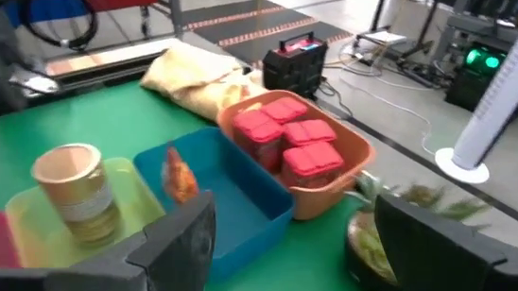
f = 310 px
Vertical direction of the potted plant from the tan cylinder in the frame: down
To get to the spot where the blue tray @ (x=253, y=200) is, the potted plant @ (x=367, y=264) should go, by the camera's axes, 5 inches to the left, 2 inches up and 5 inches forward.
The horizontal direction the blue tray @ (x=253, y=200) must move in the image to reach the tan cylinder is left.
